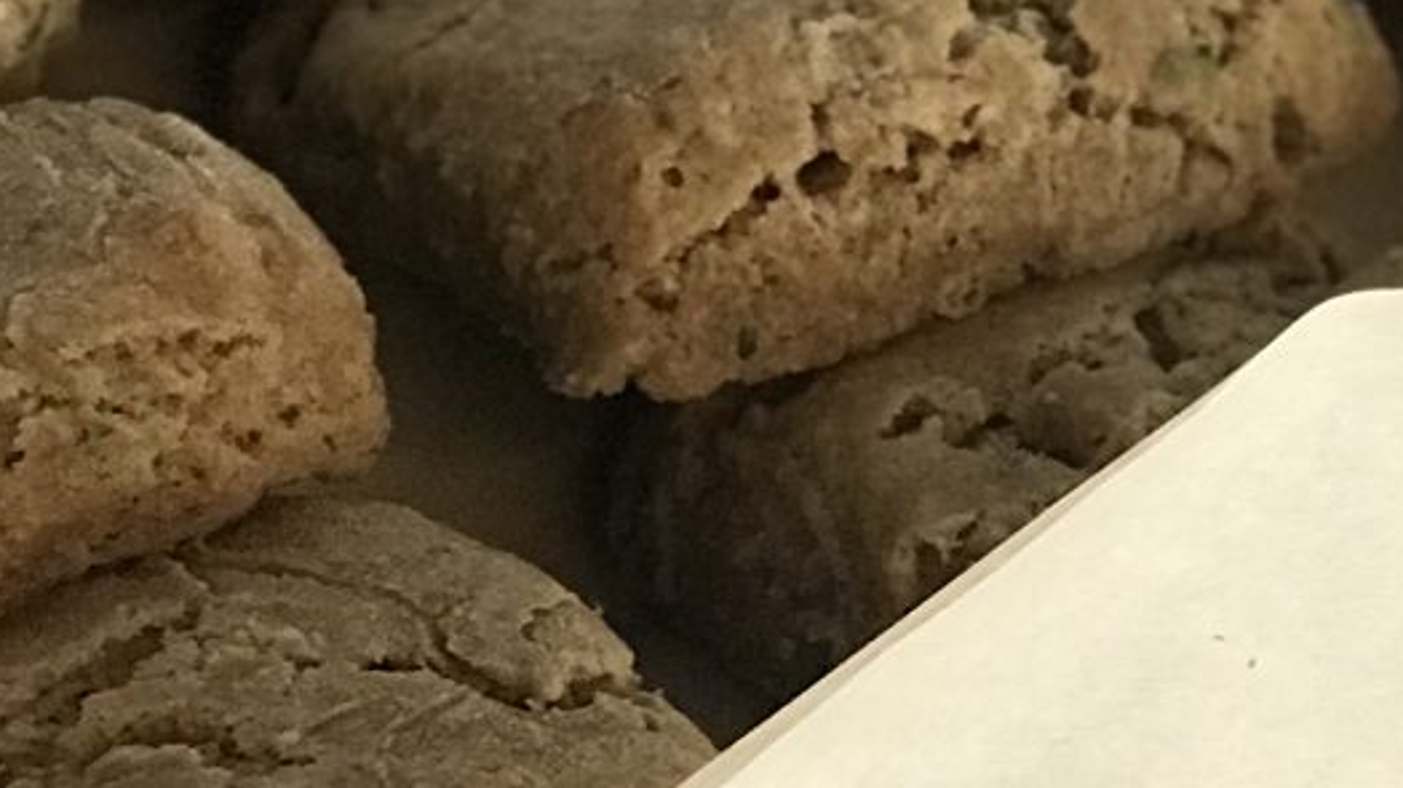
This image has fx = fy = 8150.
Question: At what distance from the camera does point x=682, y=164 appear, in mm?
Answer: around 631 millimeters

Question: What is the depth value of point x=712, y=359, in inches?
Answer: around 24.9 inches

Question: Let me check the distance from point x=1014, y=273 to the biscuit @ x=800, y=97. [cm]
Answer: around 2.3 centimeters

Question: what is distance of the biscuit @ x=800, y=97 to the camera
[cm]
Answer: around 63.7 centimeters

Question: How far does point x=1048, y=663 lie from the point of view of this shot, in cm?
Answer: around 57.7 centimeters

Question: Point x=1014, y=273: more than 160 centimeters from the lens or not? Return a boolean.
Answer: false

